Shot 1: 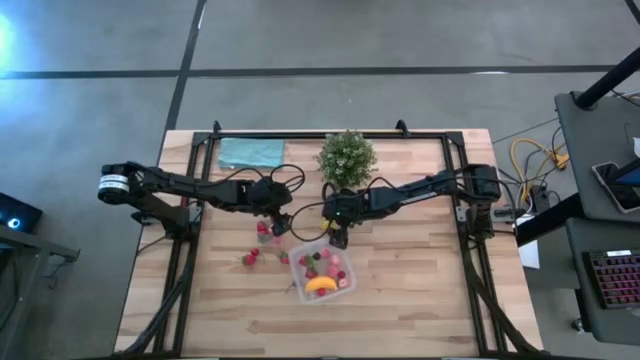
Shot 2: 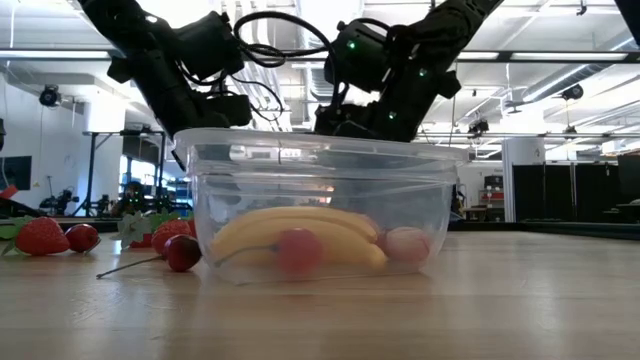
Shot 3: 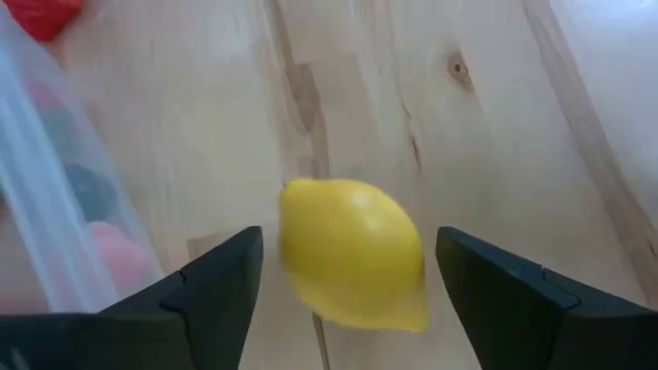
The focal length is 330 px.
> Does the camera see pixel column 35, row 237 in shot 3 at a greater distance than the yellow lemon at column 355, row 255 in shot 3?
Yes.
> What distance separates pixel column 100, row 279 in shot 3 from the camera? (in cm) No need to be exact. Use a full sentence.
The range from the camera to pixel column 100, row 279 in shot 3 is 13 cm.
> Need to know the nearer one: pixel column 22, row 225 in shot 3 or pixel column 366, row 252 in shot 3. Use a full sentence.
Of pixel column 22, row 225 in shot 3 and pixel column 366, row 252 in shot 3, the camera is closer to pixel column 366, row 252 in shot 3.
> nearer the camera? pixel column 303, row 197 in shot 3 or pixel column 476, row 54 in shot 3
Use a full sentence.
Between pixel column 303, row 197 in shot 3 and pixel column 476, row 54 in shot 3, the one closer to the camera is pixel column 303, row 197 in shot 3.
